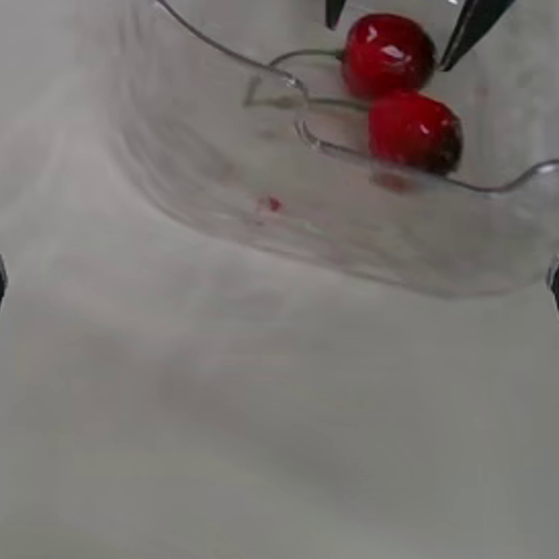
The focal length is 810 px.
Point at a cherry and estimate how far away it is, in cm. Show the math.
Position in the image: (390, 56)
Endpoints: (342, 56), (433, 56)
Span in pixels = 433 − 342 = 91 px
Actual span ≈ 2.8 cm
Depth = focal length × actual span / span in pixels = 810 × 2.8 / 91 = 24.9 cm
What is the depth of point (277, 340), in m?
0.218
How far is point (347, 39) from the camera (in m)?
0.262
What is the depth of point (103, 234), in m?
0.224
